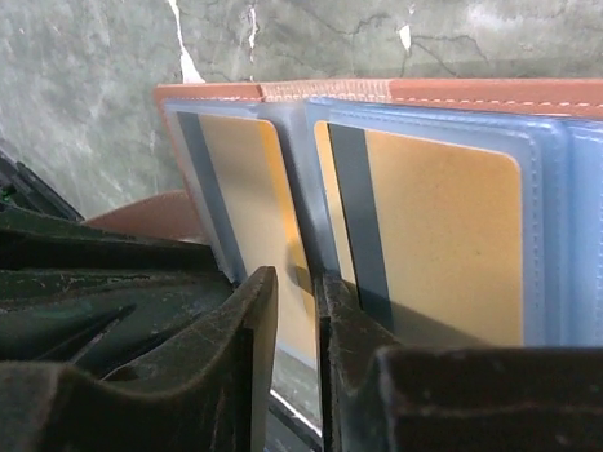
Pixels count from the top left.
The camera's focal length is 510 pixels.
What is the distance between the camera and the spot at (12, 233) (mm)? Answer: The z-distance from the camera to the spot at (12, 233) is 159 millimeters.
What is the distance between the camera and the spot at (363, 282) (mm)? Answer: The z-distance from the camera to the spot at (363, 282) is 126 millimeters.
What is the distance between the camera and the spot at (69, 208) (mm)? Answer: The z-distance from the camera to the spot at (69, 208) is 343 millimeters.
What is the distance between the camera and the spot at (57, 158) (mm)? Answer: The z-distance from the camera to the spot at (57, 158) is 315 millimeters.
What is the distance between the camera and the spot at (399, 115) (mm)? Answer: The z-distance from the camera to the spot at (399, 115) is 95 millimeters.
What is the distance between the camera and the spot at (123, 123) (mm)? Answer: The z-distance from the camera to the spot at (123, 123) is 220 millimeters.
